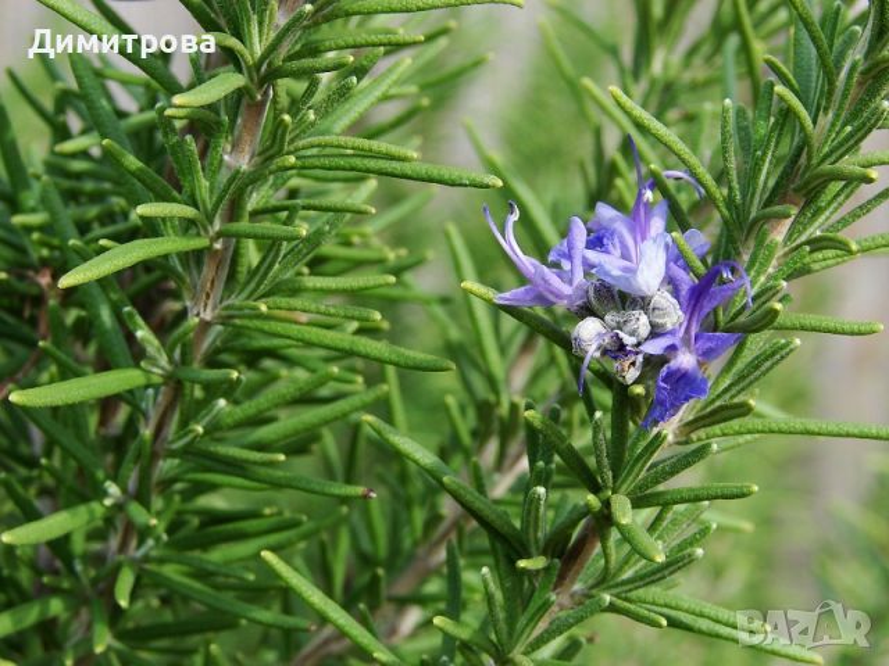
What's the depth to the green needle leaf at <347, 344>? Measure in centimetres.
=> 18.1 cm
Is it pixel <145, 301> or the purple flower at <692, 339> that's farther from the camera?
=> pixel <145, 301>
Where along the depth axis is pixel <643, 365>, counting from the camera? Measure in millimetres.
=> 167 mm
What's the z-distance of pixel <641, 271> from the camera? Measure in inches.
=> 6.4 in
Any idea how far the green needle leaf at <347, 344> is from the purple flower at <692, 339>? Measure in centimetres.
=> 4.0 cm
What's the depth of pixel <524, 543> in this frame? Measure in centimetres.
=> 17.7 cm
